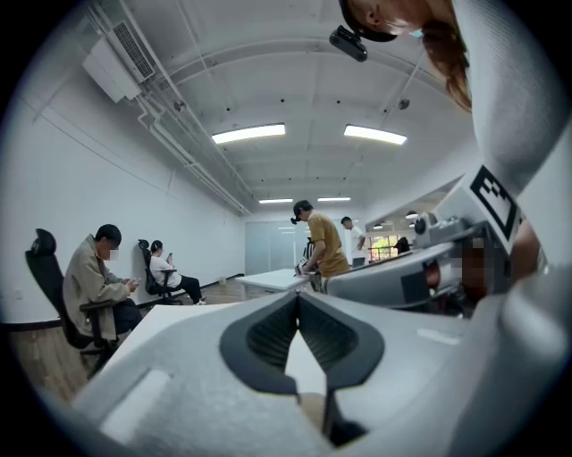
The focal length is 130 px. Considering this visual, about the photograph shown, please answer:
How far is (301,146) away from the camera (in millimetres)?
3055

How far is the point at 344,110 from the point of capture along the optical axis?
1.96 meters

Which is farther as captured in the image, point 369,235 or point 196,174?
point 369,235

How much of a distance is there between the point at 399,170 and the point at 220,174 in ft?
17.18

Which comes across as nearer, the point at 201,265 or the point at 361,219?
the point at 201,265

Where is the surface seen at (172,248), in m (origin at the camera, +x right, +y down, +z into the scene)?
(-2.234, 0.415, 2.038)

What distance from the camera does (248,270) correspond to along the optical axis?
489.3cm

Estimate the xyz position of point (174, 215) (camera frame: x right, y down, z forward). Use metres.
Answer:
(-2.267, -0.215, 2.129)

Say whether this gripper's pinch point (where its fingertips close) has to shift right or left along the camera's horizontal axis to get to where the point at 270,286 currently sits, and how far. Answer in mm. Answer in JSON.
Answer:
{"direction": "left", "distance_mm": 168}

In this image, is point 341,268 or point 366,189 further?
point 366,189

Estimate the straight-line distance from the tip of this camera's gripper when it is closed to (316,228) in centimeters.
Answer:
110.9

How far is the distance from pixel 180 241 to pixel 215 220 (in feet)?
4.62

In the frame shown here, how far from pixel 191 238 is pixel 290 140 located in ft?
10.46

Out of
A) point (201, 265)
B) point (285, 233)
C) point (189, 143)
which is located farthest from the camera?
point (285, 233)

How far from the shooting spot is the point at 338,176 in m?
4.32

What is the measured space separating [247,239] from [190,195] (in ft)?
9.46

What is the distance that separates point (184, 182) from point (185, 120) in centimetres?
127.5

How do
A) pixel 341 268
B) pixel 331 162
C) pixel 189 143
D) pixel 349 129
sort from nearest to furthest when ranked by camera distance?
pixel 341 268 → pixel 349 129 → pixel 189 143 → pixel 331 162

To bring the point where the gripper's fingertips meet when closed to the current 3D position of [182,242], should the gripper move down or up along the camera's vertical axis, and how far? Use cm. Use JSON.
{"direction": "down", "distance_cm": 27.0}

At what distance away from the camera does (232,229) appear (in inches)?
179.21

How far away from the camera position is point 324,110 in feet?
6.59

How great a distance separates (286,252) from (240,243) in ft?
6.01

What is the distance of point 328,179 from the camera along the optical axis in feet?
15.02

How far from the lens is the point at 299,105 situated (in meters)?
1.94

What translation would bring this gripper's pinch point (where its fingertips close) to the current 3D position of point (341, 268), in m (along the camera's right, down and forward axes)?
(0.441, 0.322, 1.031)

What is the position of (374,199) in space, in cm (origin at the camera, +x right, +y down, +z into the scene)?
(314.7, -104.2, 465.6)

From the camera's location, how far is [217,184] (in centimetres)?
293.4
